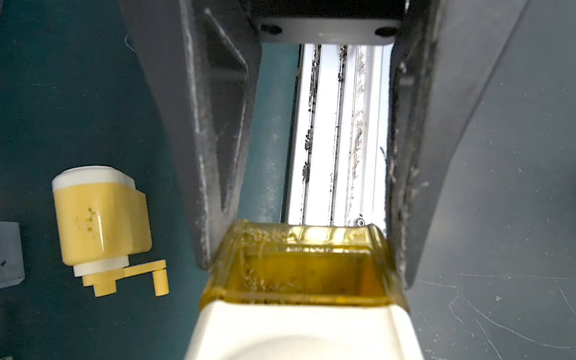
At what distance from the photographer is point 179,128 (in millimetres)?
83

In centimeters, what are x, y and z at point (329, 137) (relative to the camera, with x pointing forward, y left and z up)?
(36.2, -4.5, 4.2)

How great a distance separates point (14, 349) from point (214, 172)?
1.044 feet

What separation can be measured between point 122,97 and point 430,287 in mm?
356

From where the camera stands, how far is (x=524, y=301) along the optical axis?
1.174 ft

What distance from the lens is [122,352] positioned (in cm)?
29.8

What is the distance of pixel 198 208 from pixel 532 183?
16.73 inches

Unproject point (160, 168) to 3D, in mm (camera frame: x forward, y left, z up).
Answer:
(331, 121, 10)

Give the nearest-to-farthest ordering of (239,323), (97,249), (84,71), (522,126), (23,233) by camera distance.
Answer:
(239,323) < (97,249) < (23,233) < (84,71) < (522,126)

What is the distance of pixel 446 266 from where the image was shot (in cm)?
35.2

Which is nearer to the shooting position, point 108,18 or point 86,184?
point 86,184

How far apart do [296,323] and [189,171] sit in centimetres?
4.4

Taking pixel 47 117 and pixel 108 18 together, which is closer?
pixel 47 117

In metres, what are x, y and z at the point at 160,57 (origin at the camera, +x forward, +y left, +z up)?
(0.078, 0.028, 0.025)

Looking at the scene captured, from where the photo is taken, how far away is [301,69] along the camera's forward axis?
0.372 metres

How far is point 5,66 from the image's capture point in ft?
1.069

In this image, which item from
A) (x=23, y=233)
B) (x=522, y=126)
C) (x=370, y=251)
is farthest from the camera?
(x=522, y=126)

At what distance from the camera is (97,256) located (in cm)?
23.5

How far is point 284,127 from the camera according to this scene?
35.7 centimetres

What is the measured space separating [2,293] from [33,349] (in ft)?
0.170

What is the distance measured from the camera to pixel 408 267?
8.9 centimetres

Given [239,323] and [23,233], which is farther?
[23,233]

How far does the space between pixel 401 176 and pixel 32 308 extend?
34.1cm
